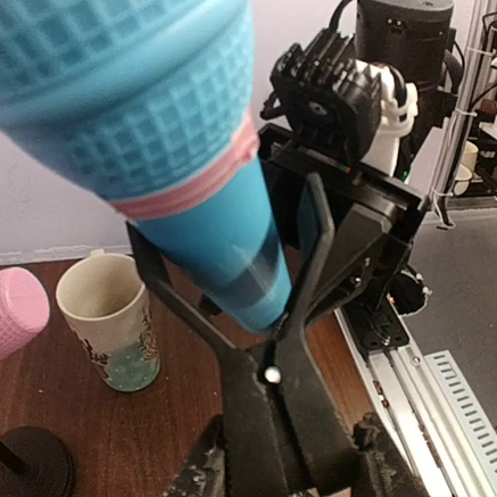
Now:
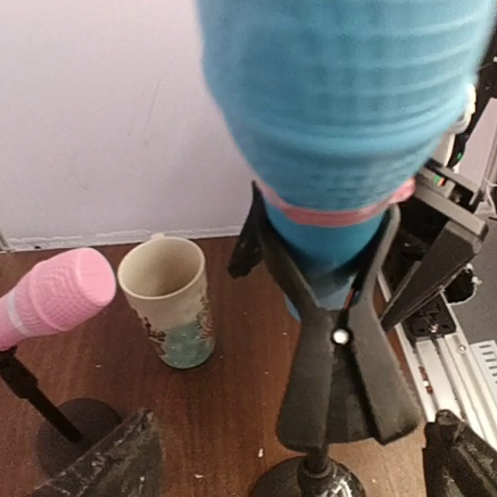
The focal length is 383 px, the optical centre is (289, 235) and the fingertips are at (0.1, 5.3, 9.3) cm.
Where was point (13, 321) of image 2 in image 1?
out of view
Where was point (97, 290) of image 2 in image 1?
[28, 315]
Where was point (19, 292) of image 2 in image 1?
out of view
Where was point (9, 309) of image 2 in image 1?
out of view
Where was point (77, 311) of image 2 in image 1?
[8, 338]
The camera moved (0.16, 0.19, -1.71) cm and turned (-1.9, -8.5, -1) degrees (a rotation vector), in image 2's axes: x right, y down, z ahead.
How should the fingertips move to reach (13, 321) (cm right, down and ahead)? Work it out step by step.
Match in image 1: out of view, so can't triangulate
Estimated depth ≈ 19.1 cm
Right of the camera ≈ -17.1 cm
Down from the camera ≈ 5.3 cm
From the fingertips = (right, down, depth) − fingertips = (-17.1, 5.3, 19.1) − (0.1, 5.3, 9.3) = (-17.2, 0.0, 9.8) cm
Between the fingers? no
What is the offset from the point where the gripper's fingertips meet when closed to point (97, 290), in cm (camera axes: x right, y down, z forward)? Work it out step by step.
Match in image 1: (28, 315)
Lens distortion: too large to triangulate
Estimated depth ≈ 19.5 cm
Right of the camera ≈ -10.8 cm
Down from the camera ≈ 3.1 cm
From the fingertips = (right, down, depth) − fingertips = (-10.8, 3.1, 19.5) − (0.1, 5.3, 9.3) = (-10.9, -2.2, 10.2) cm
Between the fingers? no
